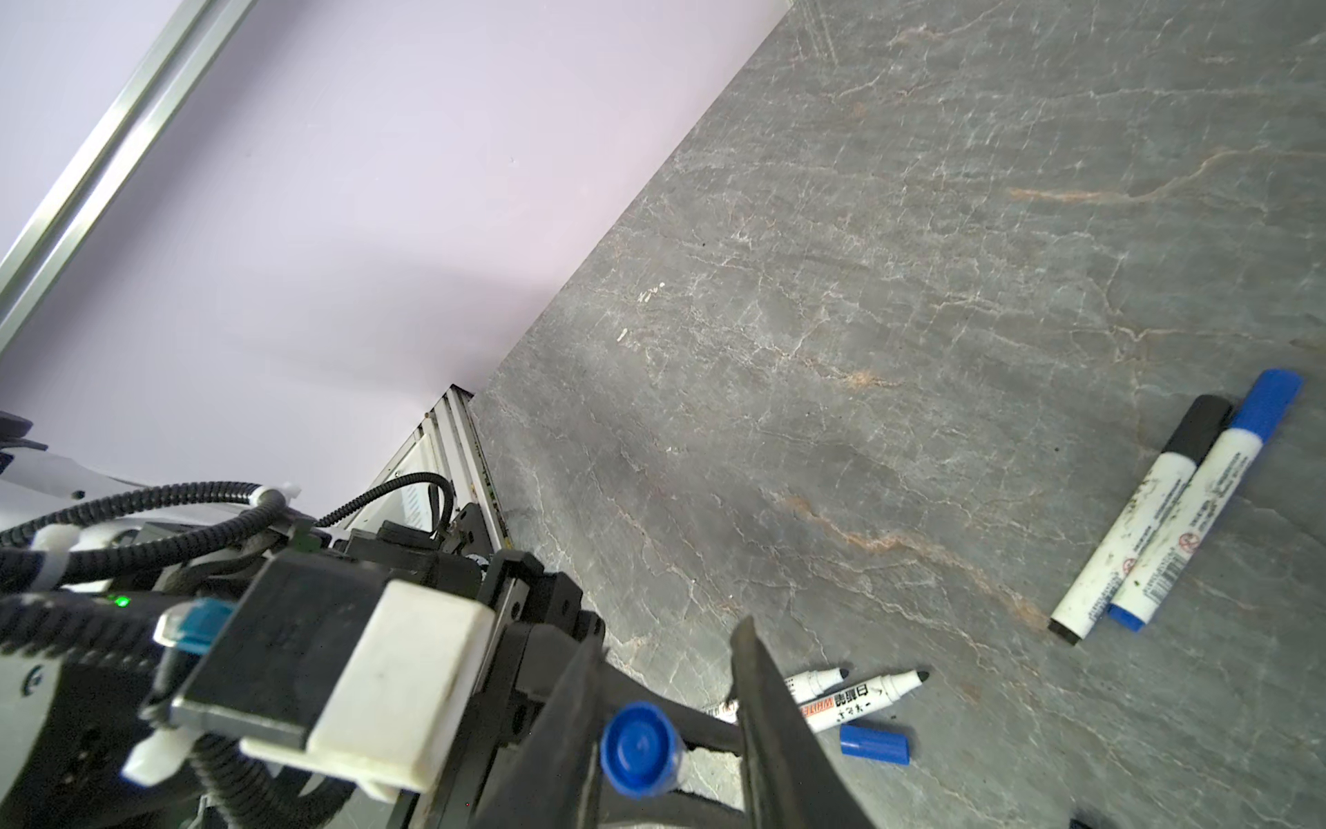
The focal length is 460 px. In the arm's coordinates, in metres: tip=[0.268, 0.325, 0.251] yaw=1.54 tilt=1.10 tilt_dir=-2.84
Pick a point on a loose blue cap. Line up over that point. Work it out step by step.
Loose blue cap: at (874, 745)
Going straight down, the gripper lands at: (888, 678)
Offset right in the image ≈ -0.013 m
Offset up in the image ≈ -0.029 m
Image right, in the arm's axes = (cos(yaw), sin(yaw)) = (cos(1.54), sin(1.54)) = (0.031, 1.000)
Image up, in the arm's axes = (-sin(yaw), cos(yaw)) = (-1.000, 0.031)
Move = offset right * image right + offset up * image up = -0.013 * (0.031, 1.000) + (-0.029) * (-1.000, 0.031) = (0.029, -0.014) m
New position = tip + move = (0.268, 0.325) + (0.029, -0.014) = (0.297, 0.311) m
Length of the move = sqrt(0.029^2 + (-0.014)^2) = 0.032 m
Lined up before moving (within 0.02 m)? 0.032 >= 0.02, so no
